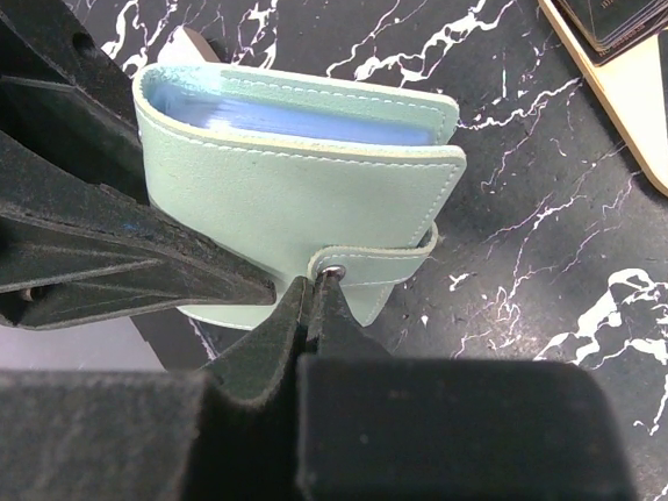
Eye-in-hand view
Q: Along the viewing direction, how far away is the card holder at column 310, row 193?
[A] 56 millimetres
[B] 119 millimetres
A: B
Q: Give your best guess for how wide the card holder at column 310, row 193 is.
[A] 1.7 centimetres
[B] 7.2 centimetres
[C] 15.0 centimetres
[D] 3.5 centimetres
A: B
